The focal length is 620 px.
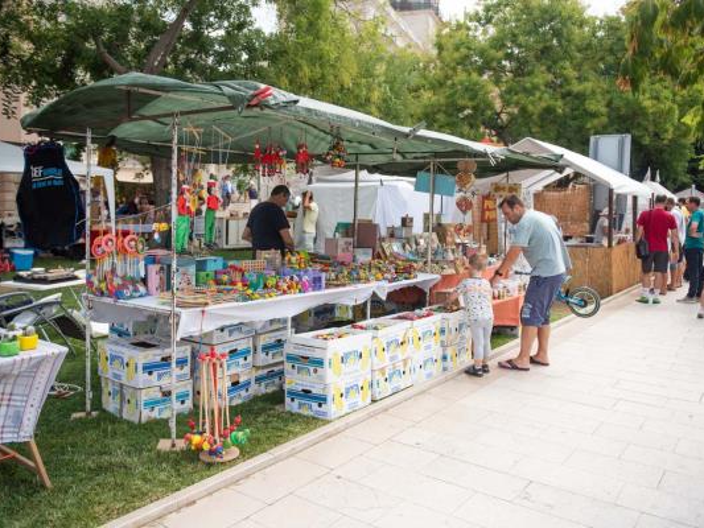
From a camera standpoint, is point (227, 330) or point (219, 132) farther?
point (219, 132)

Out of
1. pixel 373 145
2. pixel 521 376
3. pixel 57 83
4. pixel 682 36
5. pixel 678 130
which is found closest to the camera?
pixel 682 36

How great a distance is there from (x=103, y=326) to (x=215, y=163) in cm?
258

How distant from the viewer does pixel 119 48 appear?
1220 cm

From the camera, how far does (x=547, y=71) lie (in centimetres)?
2255

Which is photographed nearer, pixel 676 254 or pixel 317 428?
pixel 317 428

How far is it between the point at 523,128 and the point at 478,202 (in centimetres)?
1290

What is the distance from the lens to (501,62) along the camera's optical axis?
76.5 ft

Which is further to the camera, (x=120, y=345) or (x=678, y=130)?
(x=678, y=130)

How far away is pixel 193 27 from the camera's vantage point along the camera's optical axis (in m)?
12.8

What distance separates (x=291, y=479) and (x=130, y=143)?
4.50m

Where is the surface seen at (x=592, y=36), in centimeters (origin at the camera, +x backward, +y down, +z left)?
(-2245, -827, -873)

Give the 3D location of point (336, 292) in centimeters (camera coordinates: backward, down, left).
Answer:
(-585, 27, 15)

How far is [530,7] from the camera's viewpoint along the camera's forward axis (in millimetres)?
22610

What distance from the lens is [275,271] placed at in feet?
19.5

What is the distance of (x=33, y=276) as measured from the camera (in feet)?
31.1

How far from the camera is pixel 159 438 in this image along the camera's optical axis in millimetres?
4430

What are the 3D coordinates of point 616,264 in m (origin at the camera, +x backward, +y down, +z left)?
(-12.11, 0.01, -5.18)

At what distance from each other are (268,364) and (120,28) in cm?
906

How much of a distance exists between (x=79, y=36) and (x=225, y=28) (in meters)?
2.81

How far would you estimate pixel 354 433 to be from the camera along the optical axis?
4.68m

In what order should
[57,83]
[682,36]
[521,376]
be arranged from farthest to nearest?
1. [57,83]
2. [521,376]
3. [682,36]

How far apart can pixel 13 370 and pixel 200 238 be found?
2.84 meters
